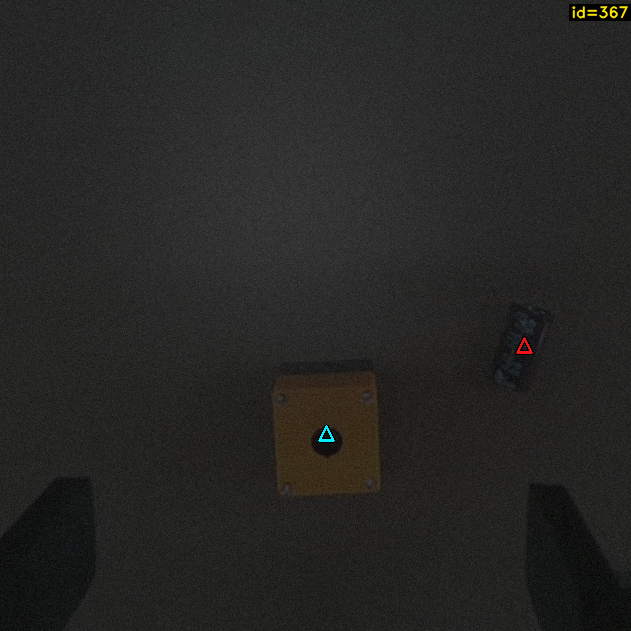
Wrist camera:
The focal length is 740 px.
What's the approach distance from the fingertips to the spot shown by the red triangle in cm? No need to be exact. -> Approx. 37 cm.
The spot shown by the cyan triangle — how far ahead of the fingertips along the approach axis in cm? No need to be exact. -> That'd be 34 cm.
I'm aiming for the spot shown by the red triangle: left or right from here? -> That's right.
